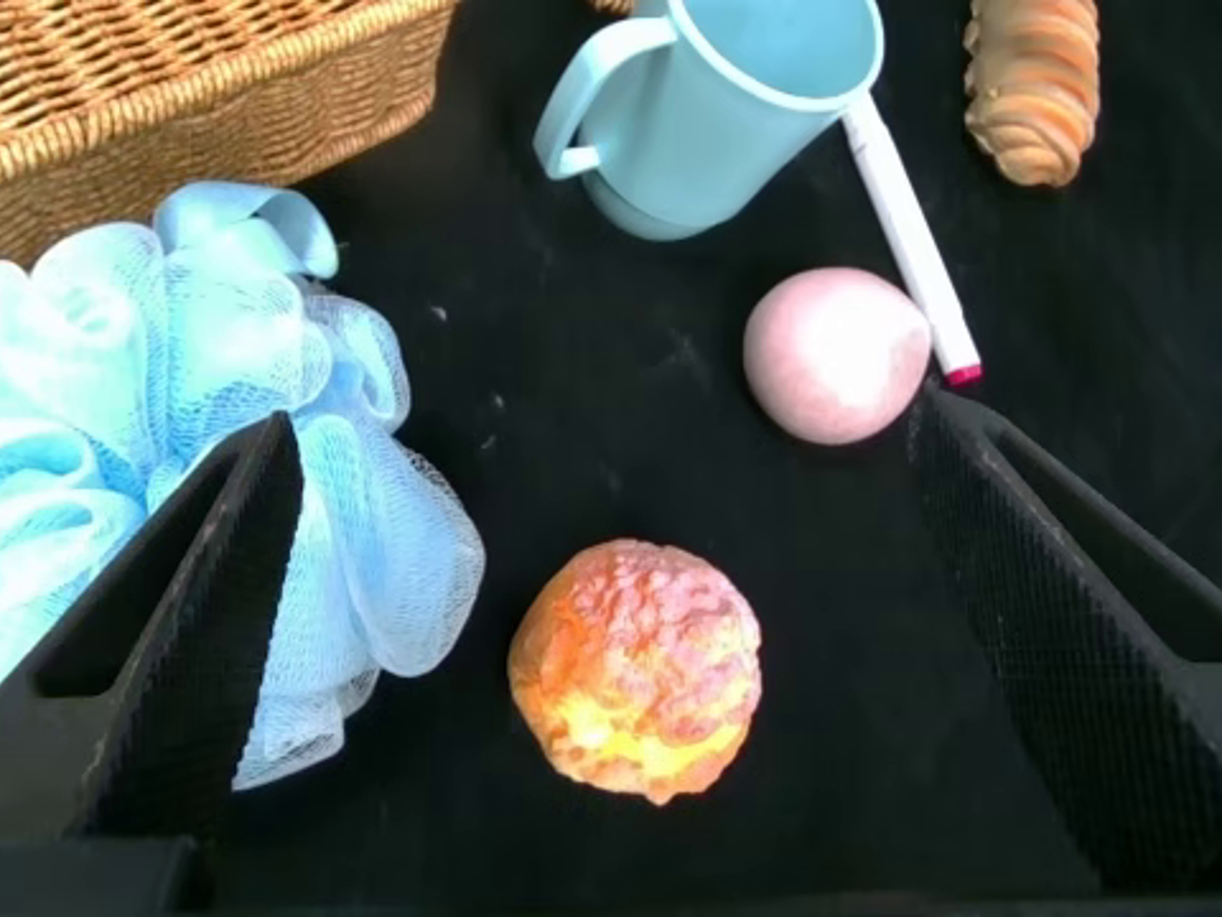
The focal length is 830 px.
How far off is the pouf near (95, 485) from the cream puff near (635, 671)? 141 millimeters.
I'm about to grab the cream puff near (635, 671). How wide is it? 73 millimeters.
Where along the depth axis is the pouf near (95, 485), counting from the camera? 148 millimeters.
